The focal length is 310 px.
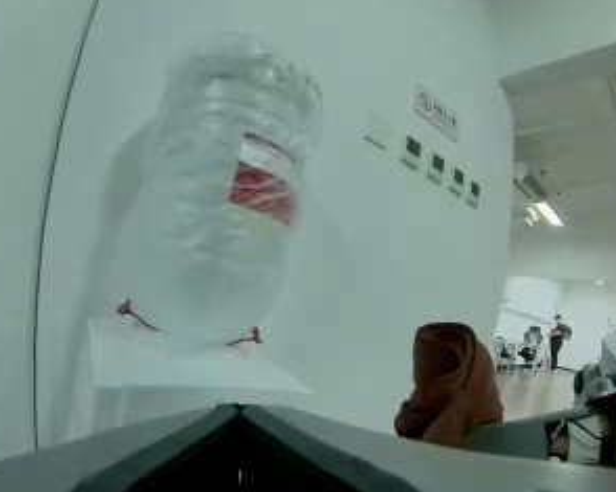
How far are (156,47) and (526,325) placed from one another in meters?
6.94

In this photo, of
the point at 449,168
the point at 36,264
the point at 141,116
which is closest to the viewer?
the point at 36,264

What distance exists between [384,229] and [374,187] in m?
0.12

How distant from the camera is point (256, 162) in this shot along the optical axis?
396mm

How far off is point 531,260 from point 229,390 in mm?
6044

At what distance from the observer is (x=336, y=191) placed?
79.9cm

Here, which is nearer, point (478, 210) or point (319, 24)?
point (319, 24)

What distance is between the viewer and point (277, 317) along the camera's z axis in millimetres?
703

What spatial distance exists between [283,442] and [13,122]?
2.107ft

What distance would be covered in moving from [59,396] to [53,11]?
0.75 m

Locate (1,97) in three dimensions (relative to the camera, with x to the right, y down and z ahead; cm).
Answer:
(-52.0, -27.5, 36.5)

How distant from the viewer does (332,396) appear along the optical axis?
2.638 feet

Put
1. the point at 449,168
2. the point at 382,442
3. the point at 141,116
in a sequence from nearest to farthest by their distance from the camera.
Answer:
the point at 382,442 < the point at 141,116 < the point at 449,168

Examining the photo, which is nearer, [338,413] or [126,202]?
[126,202]

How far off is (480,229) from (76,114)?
1.35 meters

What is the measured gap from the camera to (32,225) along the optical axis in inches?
16.14

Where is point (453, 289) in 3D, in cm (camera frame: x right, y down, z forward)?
(52.3, 15.3, 111.8)

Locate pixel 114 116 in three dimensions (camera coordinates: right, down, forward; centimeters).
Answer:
(-34.6, -24.6, 48.8)

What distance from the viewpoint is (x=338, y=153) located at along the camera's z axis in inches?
31.64

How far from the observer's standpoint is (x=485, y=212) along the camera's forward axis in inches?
49.16

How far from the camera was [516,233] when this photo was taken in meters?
4.92

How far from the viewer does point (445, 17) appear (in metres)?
1.16

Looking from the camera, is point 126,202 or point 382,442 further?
point 126,202
